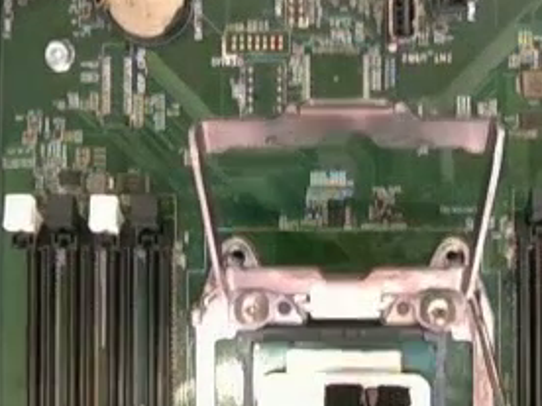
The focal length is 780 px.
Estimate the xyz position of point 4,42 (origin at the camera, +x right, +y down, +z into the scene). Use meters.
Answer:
(-0.070, -0.042, 0.205)

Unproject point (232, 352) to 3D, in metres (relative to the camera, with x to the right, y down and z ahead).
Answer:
(-0.009, 0.037, 0.203)

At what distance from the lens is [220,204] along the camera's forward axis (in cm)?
20.3

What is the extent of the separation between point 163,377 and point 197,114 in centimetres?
6.8

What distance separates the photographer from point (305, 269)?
0.201 metres

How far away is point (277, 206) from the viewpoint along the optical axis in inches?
7.97

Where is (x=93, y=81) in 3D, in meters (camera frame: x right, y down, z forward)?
(-0.046, -0.032, 0.204)

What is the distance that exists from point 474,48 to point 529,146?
0.029 metres

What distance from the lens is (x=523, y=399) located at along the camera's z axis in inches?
7.84

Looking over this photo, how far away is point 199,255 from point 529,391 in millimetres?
90

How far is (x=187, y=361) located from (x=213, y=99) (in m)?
0.068

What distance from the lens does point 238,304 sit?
194 millimetres

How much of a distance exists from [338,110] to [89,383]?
9.4cm

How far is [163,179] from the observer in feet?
0.671

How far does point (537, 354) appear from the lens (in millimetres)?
198

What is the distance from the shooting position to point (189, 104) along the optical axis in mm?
202

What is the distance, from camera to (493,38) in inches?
7.68

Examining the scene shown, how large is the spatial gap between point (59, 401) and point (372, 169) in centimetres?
10.0
